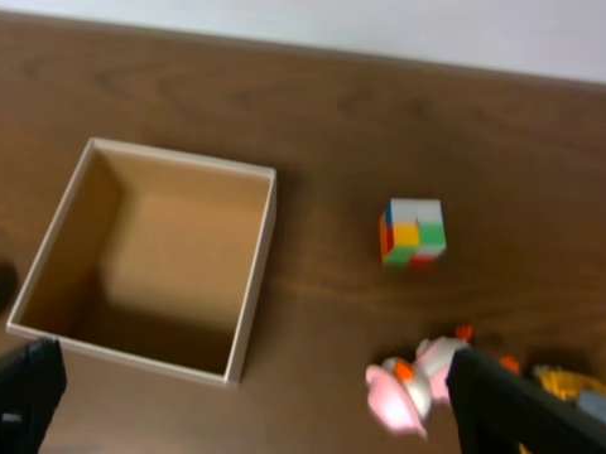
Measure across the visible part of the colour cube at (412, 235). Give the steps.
True span ≈ 6.8 cm
Edges: (412, 199), (412, 265)
Span in the image = 265 - 199 = 66 px
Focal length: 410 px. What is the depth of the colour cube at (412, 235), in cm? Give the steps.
Depth = focal length × true span / span in the image = 410 × 6.8 / 66 = 42.2 cm
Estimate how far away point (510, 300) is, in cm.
41.2
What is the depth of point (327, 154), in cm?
49.2
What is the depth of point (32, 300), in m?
0.346
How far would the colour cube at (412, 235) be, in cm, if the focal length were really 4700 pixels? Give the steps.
Depth = focal length × true span / span in the image = 4700 × 6.8 / 66 = 484.2 cm
